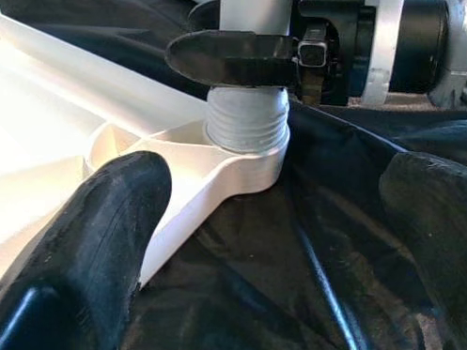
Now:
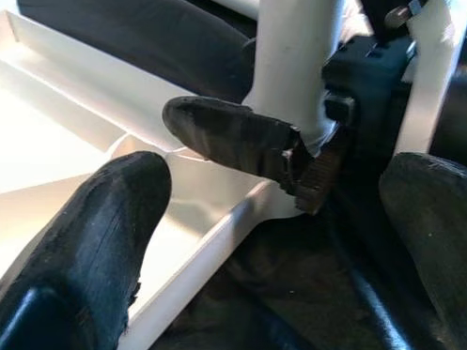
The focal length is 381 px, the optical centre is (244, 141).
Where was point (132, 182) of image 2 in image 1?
on the gripper
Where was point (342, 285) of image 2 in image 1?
[294, 250]
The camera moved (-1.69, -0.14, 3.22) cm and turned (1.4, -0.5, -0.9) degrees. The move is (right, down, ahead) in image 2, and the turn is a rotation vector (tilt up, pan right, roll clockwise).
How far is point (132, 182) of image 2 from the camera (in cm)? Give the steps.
Same point in image 1: it moves with the camera, so can't triangulate
Estimated depth ≈ 8.0 cm
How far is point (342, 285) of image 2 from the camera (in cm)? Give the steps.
Same point in image 1: (294, 250)
Lens distortion: small
With the camera's turn undone = (294, 250) rotated by (-1.4, 0.5, 0.9) degrees = (296, 261)
Parallax in x = 296 - 342 = -46 px
Pixels from centre = 296 - 244 = 52 px
Depth = (focal length · move right - pixels from centre · move ahead) / parallax = (381 · (-1.69) - 52 · 3.22) / (-46) = (-643.89 - 167.44) / (-46) = -811.33 / (-46) = 17.6 cm
